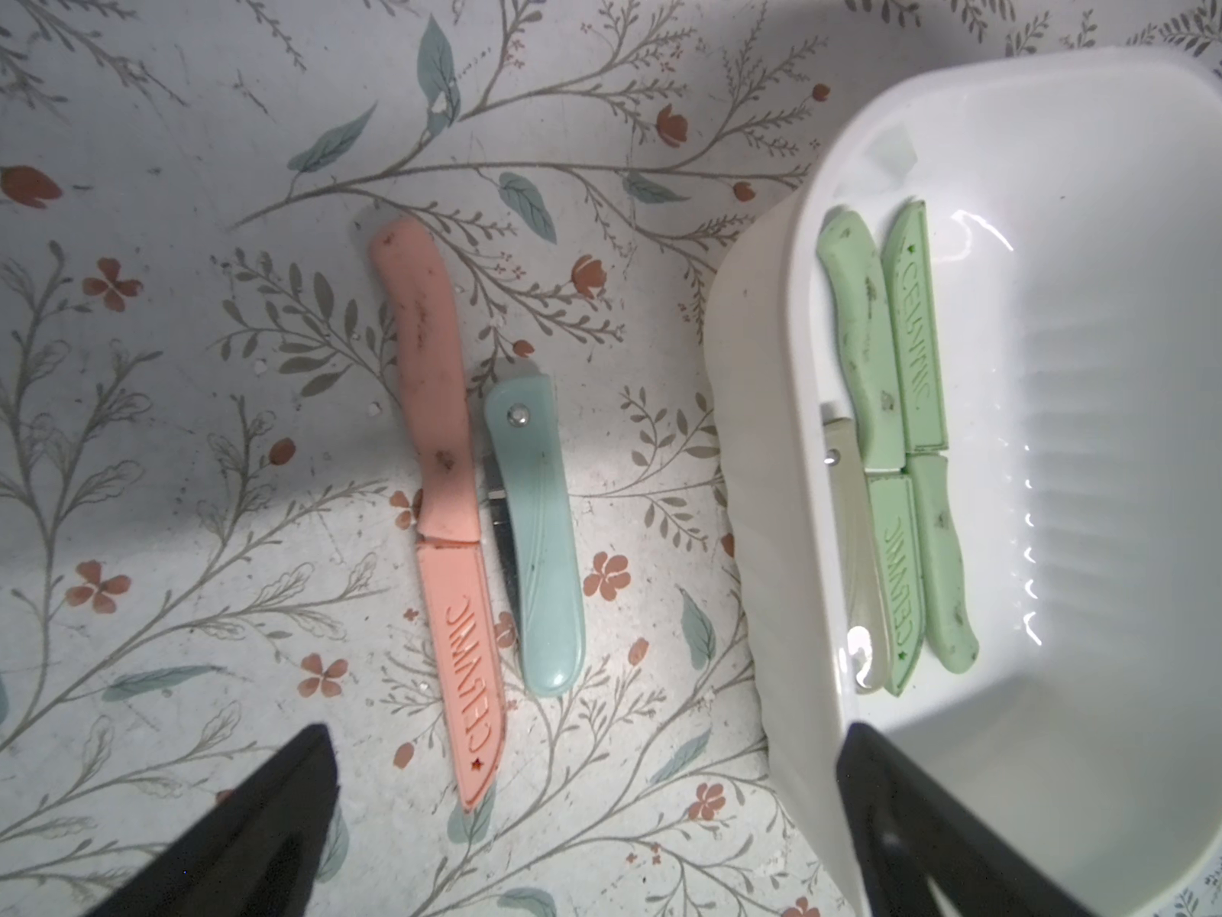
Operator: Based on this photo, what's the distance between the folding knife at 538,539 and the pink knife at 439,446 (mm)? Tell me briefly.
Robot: distance from the folding knife at 538,539 to the pink knife at 439,446 is roughly 40 mm
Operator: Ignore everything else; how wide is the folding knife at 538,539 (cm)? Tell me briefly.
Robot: Measured across, the folding knife at 538,539 comes to 2.5 cm.
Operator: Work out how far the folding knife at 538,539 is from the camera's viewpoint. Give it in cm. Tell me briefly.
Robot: The range from the camera to the folding knife at 538,539 is 15.8 cm.
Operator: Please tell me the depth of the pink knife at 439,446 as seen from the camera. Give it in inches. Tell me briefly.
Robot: The pink knife at 439,446 is at a depth of 5.8 in.
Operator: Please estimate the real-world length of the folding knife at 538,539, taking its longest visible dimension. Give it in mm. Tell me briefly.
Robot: Judging from the image, the folding knife at 538,539 is about 96 mm long.
